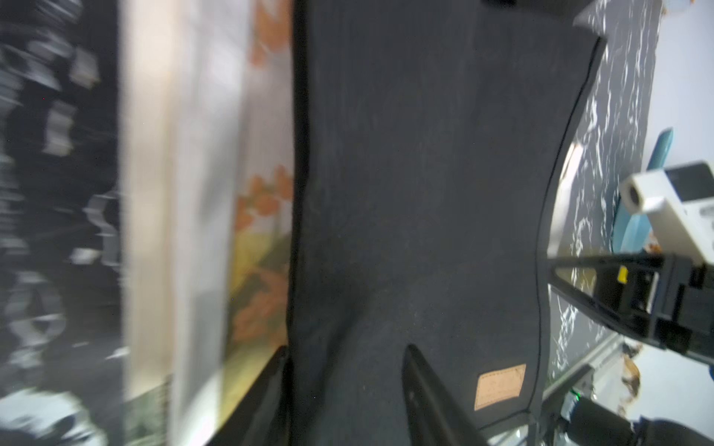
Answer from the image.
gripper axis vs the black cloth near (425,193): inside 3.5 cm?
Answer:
no
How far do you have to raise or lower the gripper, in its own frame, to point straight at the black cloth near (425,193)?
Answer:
0.040 m up
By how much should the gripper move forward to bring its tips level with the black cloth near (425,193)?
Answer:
about 0.058 m
